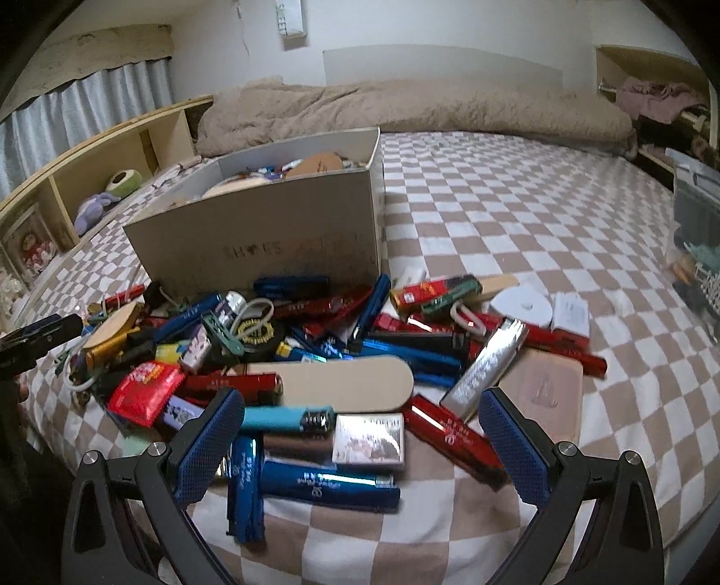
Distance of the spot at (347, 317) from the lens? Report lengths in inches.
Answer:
9.5 in
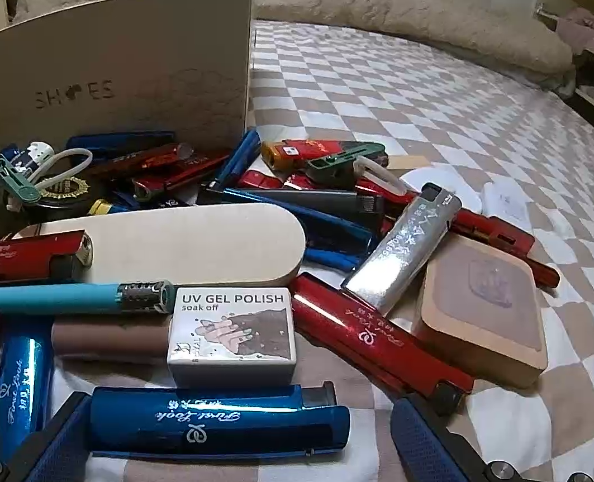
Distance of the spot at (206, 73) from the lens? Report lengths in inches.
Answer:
7.7 in
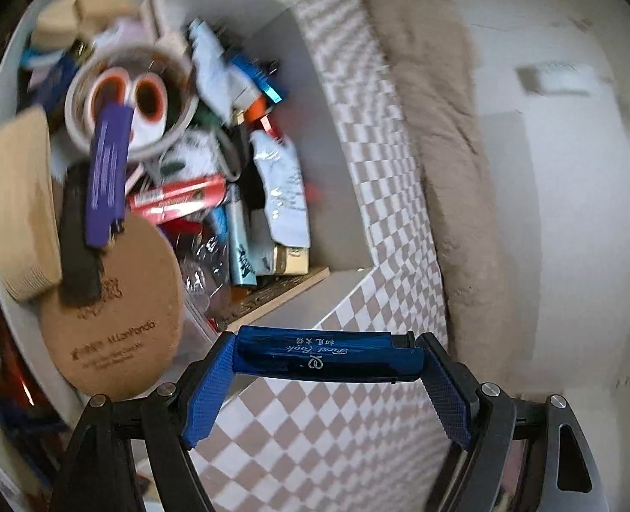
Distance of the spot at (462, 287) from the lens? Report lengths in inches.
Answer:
29.0 in
